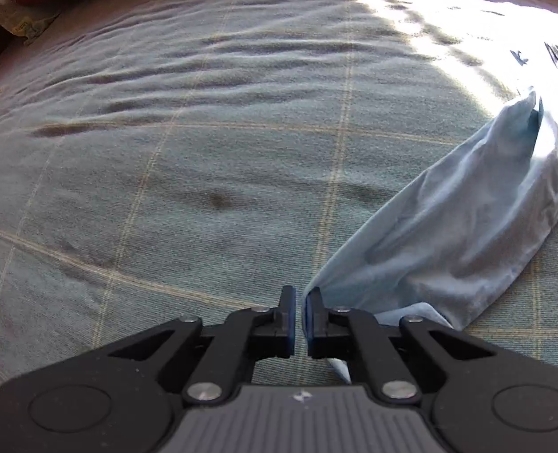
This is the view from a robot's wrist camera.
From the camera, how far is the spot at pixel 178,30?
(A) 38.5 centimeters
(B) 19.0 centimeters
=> A
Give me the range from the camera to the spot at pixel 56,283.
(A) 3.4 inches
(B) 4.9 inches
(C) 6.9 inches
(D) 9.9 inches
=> D
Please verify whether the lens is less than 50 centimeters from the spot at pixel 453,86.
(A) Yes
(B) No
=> A
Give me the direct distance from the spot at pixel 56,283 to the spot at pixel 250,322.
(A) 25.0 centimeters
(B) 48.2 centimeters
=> A
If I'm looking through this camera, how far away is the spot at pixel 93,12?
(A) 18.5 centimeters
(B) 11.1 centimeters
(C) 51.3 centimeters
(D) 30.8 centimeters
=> C
